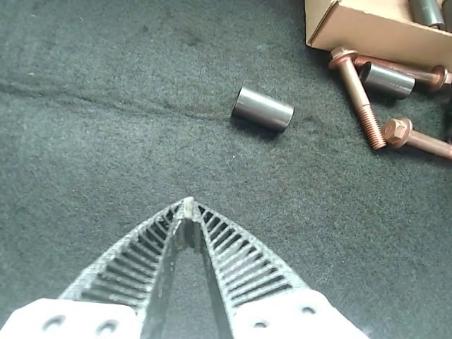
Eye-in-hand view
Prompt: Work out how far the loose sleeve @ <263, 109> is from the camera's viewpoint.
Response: 18.4 centimetres.

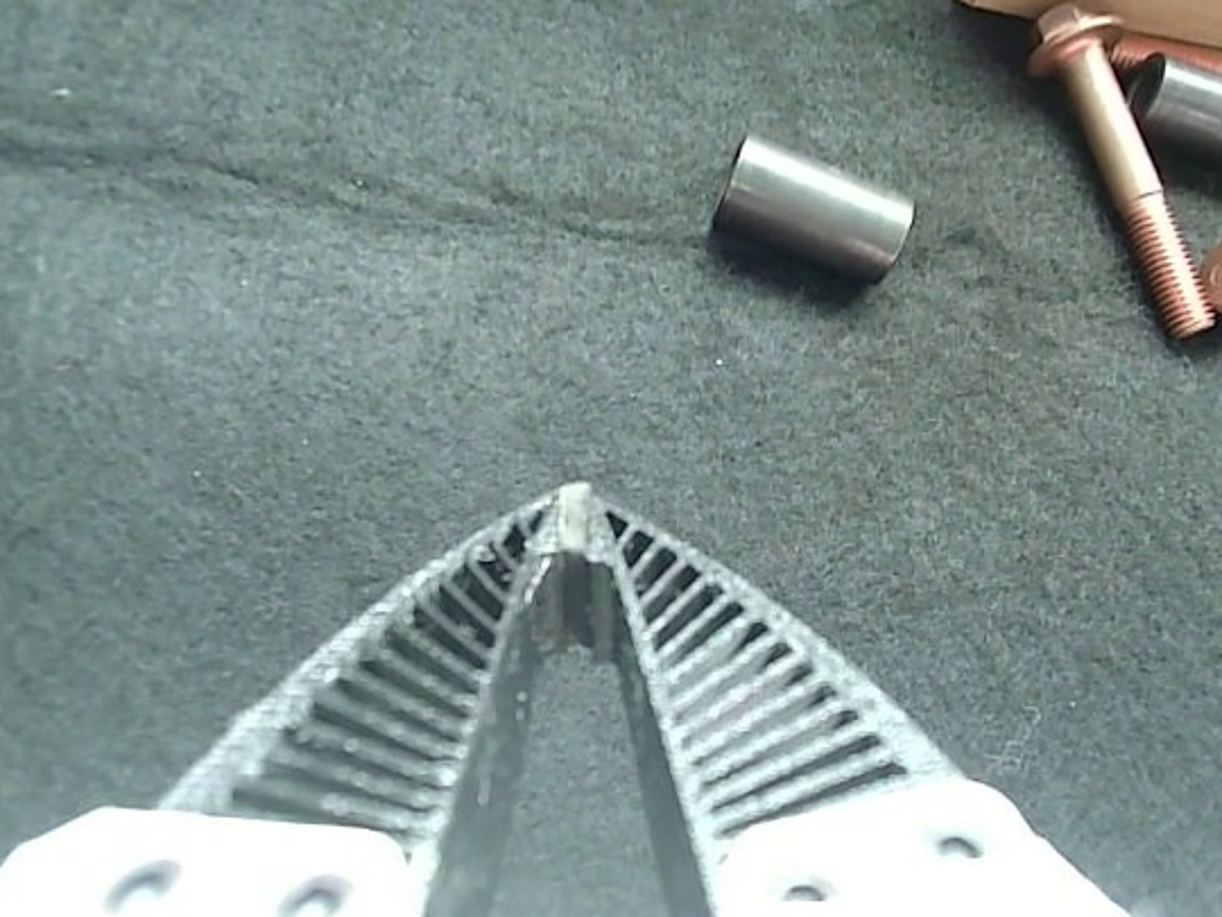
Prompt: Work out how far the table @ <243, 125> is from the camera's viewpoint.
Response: 17.8 centimetres.

